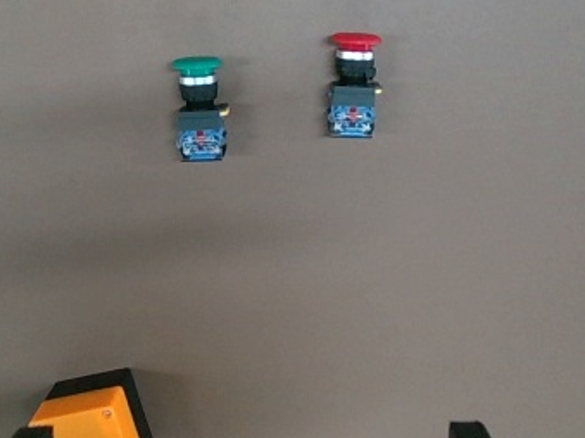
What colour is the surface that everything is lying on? Grey
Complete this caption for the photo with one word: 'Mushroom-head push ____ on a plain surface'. Buttons
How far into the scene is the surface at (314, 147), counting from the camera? 543 millimetres
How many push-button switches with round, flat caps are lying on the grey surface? Two
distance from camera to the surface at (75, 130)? 538 millimetres
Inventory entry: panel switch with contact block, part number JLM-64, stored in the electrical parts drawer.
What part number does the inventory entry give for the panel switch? The part number given for the panel switch is JLM-64.
